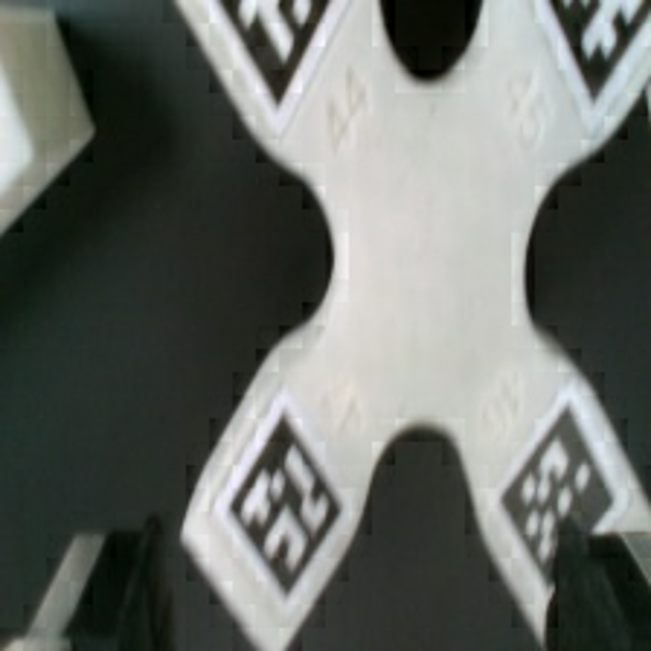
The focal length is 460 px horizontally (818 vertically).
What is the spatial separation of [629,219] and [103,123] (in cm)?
15.4

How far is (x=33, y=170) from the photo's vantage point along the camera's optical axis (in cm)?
10.8

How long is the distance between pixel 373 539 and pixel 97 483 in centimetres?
9.2

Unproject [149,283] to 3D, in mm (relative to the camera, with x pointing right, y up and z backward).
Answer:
(-55, 6, -139)

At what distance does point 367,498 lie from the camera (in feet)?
0.502

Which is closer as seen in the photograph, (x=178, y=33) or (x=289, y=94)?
(x=289, y=94)

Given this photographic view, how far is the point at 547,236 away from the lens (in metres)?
0.138

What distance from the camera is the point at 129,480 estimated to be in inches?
5.96

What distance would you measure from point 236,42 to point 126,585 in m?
0.058

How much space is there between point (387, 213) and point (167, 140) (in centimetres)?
7.1

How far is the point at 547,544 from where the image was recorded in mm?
109

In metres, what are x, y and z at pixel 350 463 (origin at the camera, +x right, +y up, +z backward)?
(0.005, -0.018, -0.105)

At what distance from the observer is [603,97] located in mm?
91

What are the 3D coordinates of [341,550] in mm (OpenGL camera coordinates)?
(3, -31, -108)

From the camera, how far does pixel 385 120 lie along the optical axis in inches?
3.61

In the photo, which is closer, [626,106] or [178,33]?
[626,106]

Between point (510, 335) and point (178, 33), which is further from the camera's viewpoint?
point (178, 33)

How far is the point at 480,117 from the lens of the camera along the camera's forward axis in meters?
0.092

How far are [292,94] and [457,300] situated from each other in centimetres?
4.2

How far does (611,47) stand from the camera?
0.089 metres
